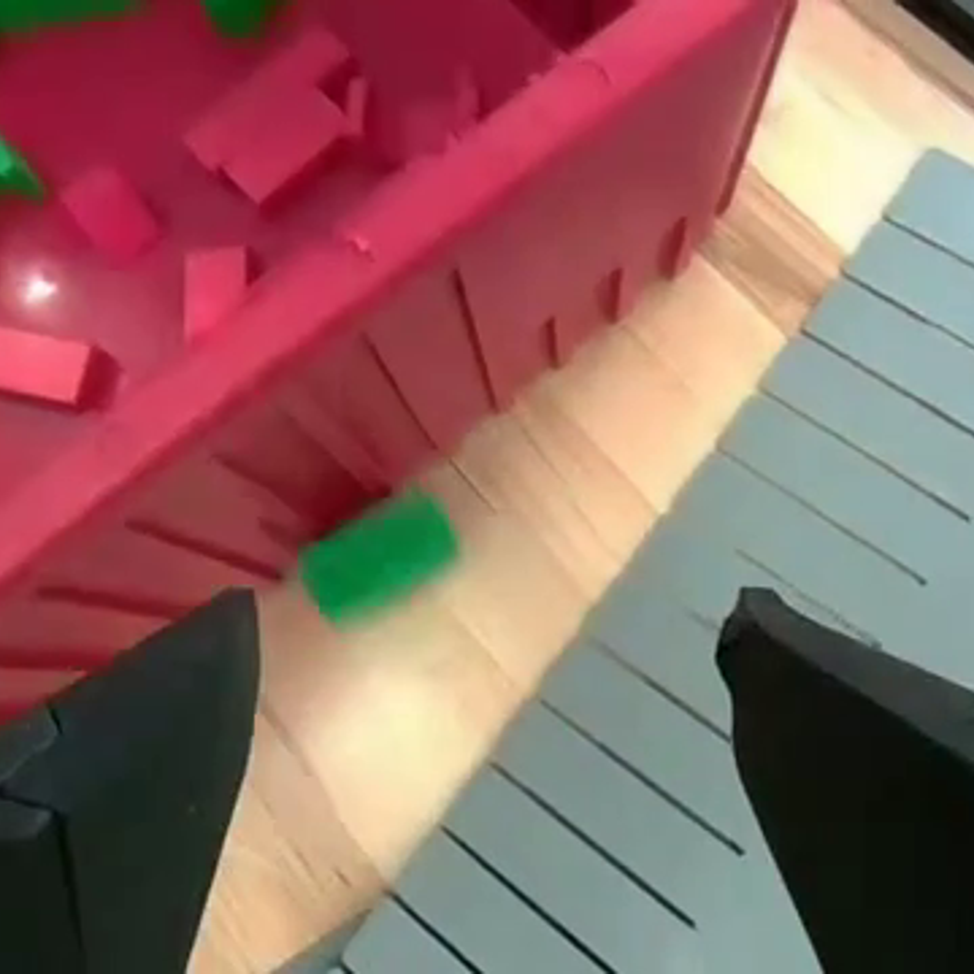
left or right of the jaws: the green block at pixel 388,553
left
